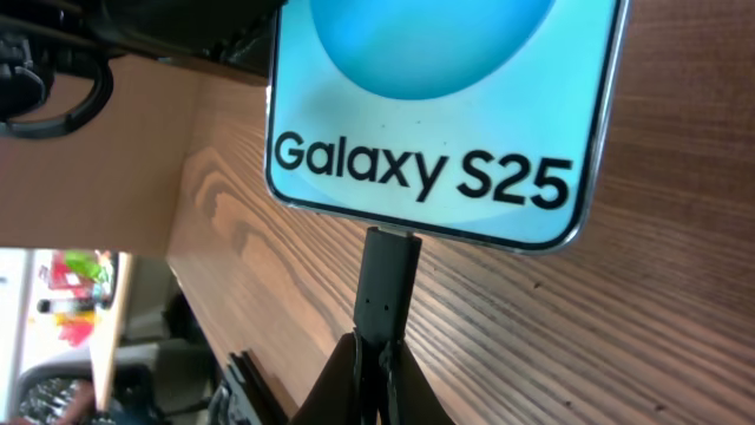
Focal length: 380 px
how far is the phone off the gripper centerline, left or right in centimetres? Right: 1.3 cm
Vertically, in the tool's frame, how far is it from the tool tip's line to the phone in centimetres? Up: 6.0 cm
